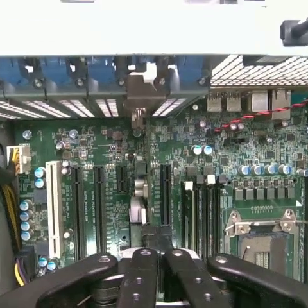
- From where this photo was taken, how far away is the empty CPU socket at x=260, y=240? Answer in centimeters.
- It's 25 centimeters away.
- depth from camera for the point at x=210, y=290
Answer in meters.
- Close to 0.08 meters.
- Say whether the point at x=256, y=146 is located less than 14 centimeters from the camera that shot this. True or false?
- False.
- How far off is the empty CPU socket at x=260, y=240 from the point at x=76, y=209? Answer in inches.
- Roughly 7 inches in a straight line.
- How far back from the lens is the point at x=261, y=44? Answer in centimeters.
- Roughly 9 centimeters.
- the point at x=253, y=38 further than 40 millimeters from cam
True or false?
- True.
